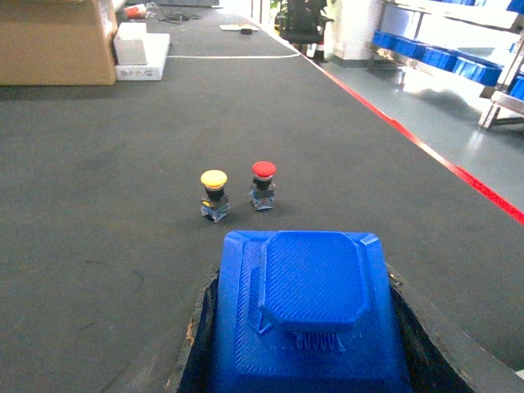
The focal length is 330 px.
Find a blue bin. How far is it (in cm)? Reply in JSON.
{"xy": [306, 319], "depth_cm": 6.8}
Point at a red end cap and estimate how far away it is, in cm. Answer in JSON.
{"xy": [264, 169], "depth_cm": 53.1}
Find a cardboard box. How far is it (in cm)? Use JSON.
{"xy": [157, 42], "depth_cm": 131.8}
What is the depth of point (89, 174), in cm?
63.4
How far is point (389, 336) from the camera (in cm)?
7.9
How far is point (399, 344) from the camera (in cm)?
7.9
